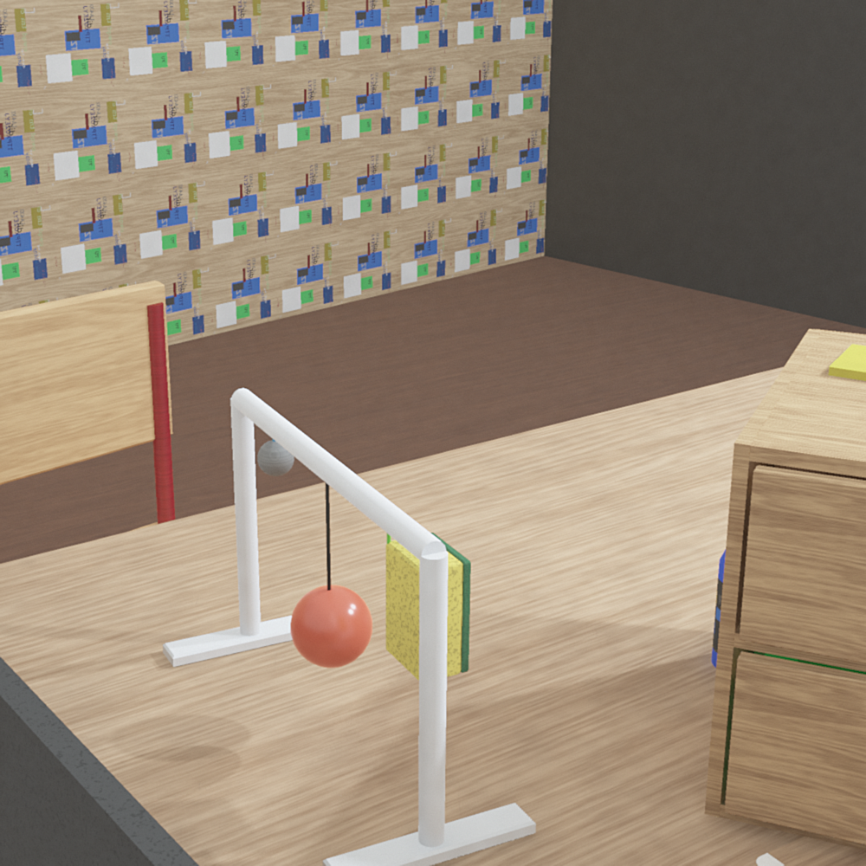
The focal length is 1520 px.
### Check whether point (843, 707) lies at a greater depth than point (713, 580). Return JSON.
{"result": false}

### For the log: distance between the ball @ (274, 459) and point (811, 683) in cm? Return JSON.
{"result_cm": 46.9}

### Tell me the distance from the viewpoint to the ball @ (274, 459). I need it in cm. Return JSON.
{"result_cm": 126.8}

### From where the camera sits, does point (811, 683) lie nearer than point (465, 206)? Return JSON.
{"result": true}

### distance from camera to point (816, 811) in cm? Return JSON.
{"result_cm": 111.3}

